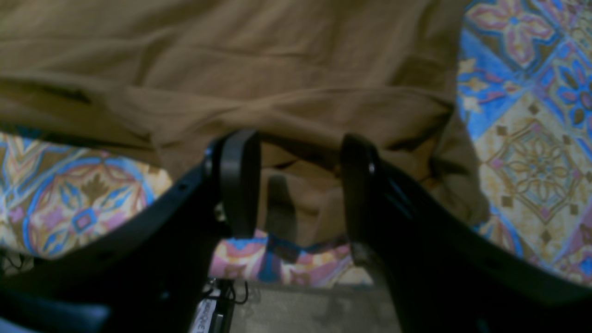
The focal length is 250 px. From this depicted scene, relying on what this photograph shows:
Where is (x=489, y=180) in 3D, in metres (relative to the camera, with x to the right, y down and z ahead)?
(0.137, 0.010, 0.178)

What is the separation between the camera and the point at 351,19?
0.202 meters

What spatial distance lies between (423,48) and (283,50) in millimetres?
108

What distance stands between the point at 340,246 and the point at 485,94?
0.161 m

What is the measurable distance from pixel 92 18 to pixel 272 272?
0.781 feet

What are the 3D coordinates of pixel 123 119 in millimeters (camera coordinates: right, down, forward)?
(-116, -32, 171)

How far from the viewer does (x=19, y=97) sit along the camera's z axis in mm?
177

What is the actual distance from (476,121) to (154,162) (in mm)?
234

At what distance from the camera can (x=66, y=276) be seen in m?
0.046

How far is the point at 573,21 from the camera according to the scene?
8.28 inches

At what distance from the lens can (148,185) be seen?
17.1 centimetres

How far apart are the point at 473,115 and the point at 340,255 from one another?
0.475ft

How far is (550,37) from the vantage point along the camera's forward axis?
206 mm

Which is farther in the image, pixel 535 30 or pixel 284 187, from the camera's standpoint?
pixel 535 30

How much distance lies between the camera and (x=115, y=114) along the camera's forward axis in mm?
172

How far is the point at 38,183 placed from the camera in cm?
17.2

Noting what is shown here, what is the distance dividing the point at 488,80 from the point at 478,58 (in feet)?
0.065

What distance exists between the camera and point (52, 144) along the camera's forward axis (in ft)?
0.586

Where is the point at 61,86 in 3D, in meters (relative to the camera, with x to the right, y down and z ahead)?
(-0.162, -0.056, 0.174)
